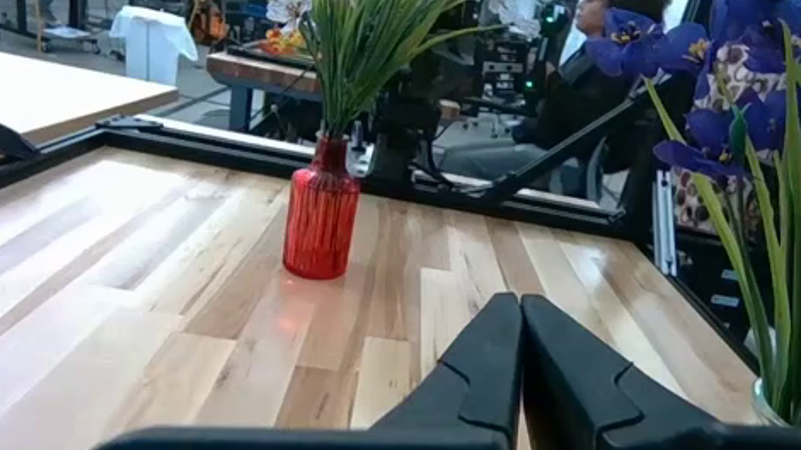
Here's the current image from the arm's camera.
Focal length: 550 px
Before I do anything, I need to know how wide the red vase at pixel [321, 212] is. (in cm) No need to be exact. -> 6 cm
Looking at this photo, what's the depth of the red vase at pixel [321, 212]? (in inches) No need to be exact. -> 19 in
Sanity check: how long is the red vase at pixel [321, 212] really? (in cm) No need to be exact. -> 13 cm
